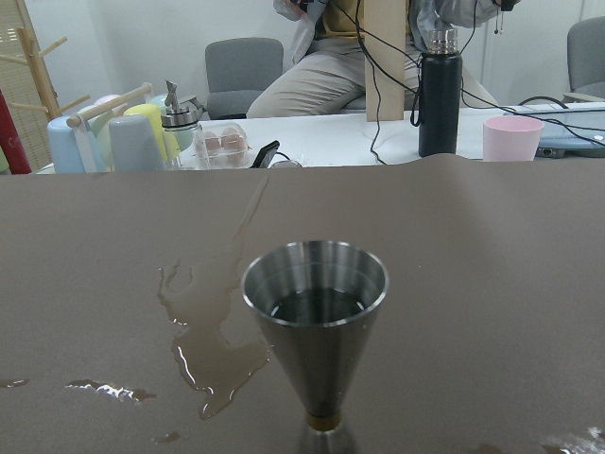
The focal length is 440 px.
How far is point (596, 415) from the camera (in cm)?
21.8
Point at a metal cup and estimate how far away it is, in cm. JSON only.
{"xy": [314, 293], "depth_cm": 16.0}
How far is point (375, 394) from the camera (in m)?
0.241
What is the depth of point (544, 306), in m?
0.292
